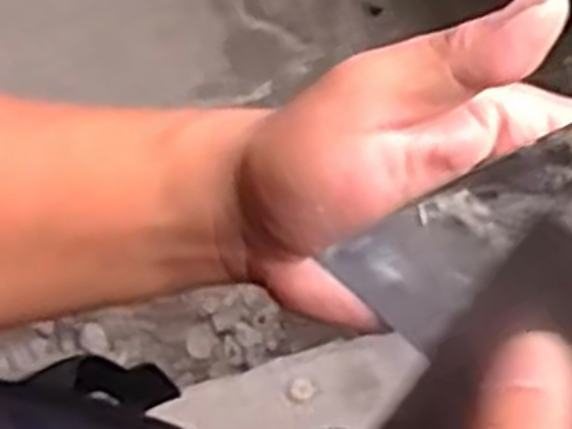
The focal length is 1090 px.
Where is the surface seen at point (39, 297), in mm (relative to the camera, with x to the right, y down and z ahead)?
(-77, 26, 354)

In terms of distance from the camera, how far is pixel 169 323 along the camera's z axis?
163.7 cm

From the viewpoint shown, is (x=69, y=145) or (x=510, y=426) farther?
(x=69, y=145)

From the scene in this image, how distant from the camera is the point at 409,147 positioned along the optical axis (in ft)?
0.938

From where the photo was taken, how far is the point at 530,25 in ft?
0.849

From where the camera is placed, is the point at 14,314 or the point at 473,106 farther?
the point at 14,314

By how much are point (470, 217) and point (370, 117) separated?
5.2 cm

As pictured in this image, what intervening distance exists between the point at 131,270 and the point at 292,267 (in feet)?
0.177

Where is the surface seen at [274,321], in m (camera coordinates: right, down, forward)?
(-0.016, 0.155, 1.610)

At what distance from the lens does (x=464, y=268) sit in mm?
319

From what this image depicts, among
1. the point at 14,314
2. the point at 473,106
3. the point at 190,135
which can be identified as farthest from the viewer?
the point at 14,314

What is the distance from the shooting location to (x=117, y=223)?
1.096 ft

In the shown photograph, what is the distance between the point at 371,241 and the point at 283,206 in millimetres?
36

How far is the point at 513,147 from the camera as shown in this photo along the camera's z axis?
0.297m

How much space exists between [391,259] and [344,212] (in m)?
0.034

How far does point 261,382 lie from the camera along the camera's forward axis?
55.81 inches

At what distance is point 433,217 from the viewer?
1.020ft

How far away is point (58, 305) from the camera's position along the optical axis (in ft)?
1.173

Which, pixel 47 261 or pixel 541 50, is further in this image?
pixel 47 261

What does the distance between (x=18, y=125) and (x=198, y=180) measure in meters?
0.067

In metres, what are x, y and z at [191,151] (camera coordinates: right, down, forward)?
(-0.027, -0.018, 0.322)

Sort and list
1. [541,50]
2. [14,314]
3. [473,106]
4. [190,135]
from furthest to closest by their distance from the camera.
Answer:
[14,314] > [190,135] > [473,106] > [541,50]
